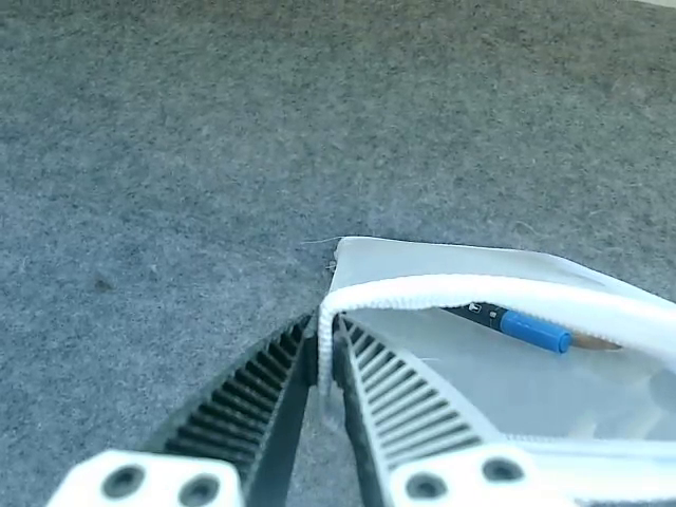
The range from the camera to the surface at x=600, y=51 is 330 mm.
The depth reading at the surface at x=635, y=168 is 305 mm.
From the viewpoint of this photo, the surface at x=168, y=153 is 301 mm away.
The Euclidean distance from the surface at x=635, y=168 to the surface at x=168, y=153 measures 296 mm.
